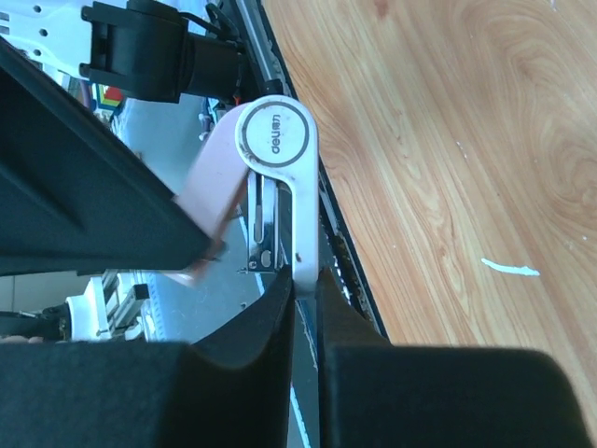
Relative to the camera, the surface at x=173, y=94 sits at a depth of 398 millimeters.
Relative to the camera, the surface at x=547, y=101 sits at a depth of 205 millimeters.
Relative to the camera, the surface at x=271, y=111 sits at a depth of 118 millimeters.
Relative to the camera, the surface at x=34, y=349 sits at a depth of 35 millimeters.
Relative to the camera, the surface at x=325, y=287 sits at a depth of 118 millimeters.
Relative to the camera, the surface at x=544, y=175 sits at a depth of 207 millimeters.
